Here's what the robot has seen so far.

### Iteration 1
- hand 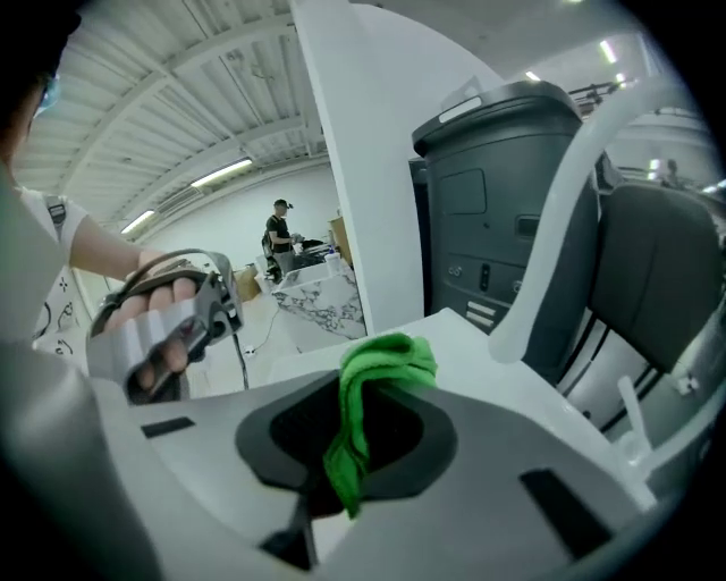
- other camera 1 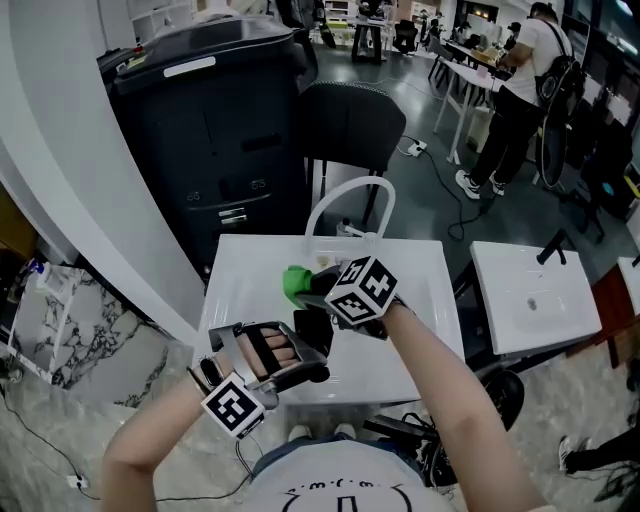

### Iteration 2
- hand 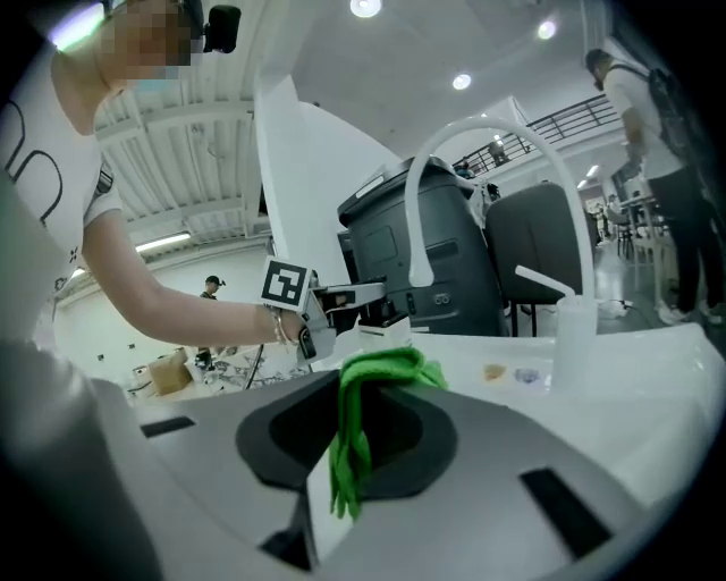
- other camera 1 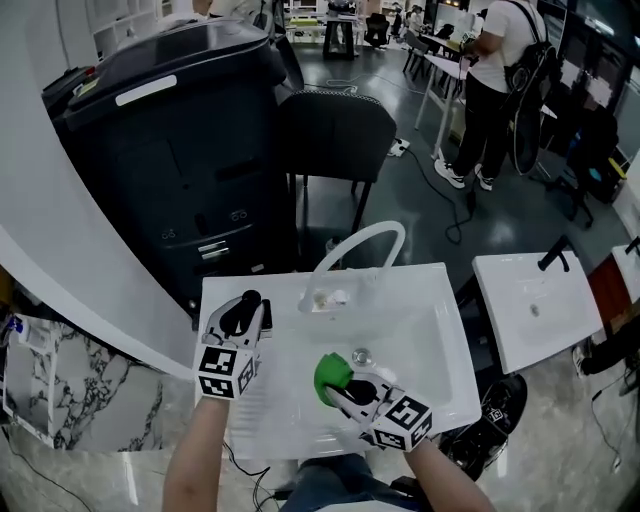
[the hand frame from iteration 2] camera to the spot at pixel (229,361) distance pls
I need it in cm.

approximately 69.8 centimetres

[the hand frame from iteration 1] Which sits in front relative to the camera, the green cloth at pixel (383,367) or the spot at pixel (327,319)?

the green cloth at pixel (383,367)

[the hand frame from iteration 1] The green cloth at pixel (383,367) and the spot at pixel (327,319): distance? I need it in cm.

approximately 91.9 centimetres

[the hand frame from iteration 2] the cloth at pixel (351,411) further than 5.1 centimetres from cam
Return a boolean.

true

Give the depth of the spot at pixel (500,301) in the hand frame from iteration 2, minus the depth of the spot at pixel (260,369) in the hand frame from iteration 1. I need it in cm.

-97.6 centimetres

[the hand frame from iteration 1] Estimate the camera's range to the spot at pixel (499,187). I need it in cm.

approximately 31.4 centimetres

